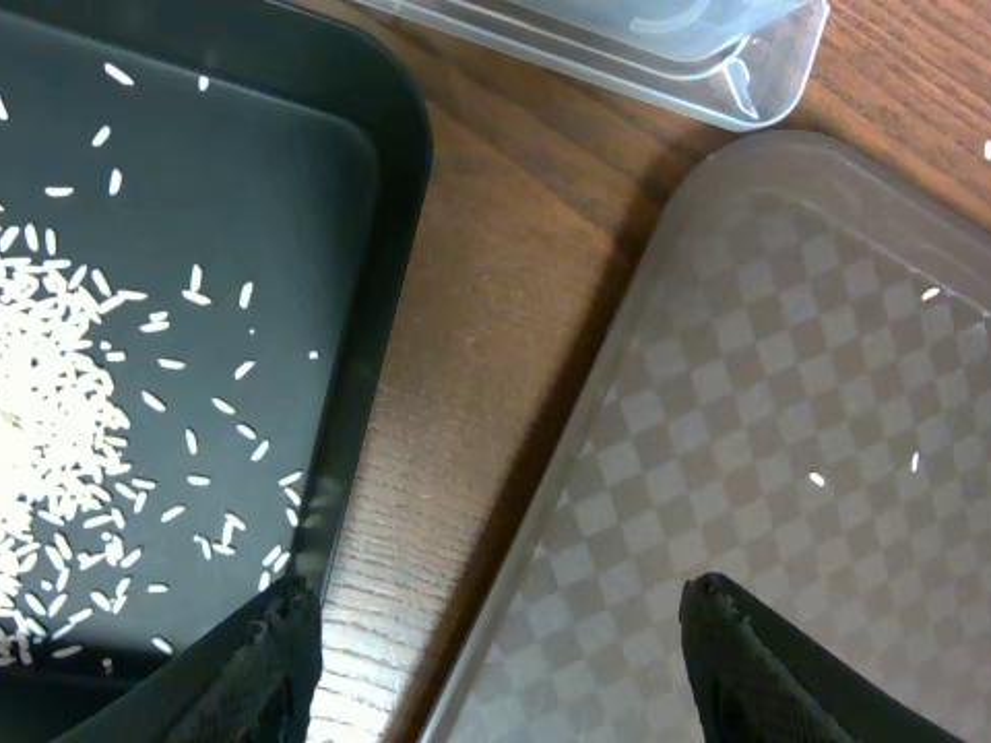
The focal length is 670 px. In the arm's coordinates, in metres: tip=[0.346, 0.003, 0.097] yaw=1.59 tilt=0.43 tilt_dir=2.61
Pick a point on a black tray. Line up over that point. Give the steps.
Black tray: pixel (273, 164)
Spot straight below the gripper: (408, 453)
Offset right in the image ≈ -0.036 m
Offset up in the image ≈ 0.081 m
Image right, in the arm's axes = (cos(yaw), sin(yaw)) = (cos(1.59), sin(1.59)) = (-0.019, 1.000)
Image up, in the arm's axes = (-sin(yaw), cos(yaw)) = (-1.000, -0.019)
Move = offset right × image right + offset up × image up = -0.036 × (-0.019, 1.000) + 0.081 × (-1.000, -0.019) = (-0.080, -0.038) m
Target = tip + move = (0.346, 0.003) + (-0.080, -0.038) = (0.266, -0.035) m
Length of the move = √((-0.080)² + (-0.038)²) = 0.089 m
Already lined up (within 0.02 m)? 0.089 ≥ 0.02, so no
